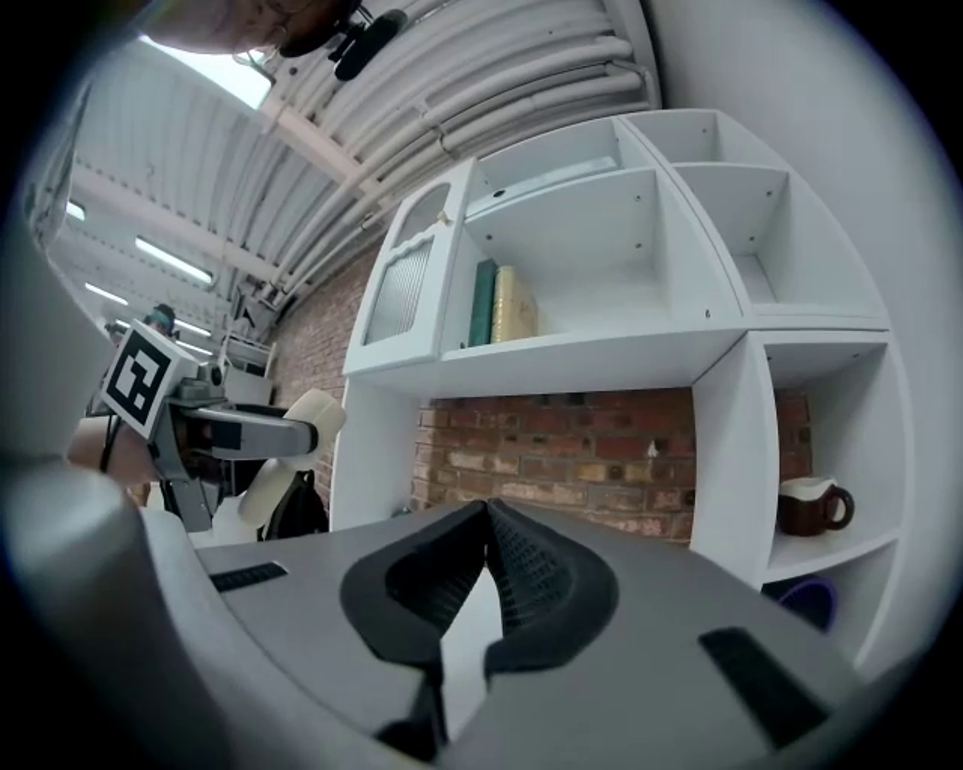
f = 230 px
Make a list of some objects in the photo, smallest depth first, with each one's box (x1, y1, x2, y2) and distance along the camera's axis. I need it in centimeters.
- green book: [468, 259, 498, 347]; 44.2 cm
- cream book: [491, 266, 537, 343]; 45.2 cm
- black backpack: [259, 471, 330, 540]; 66.2 cm

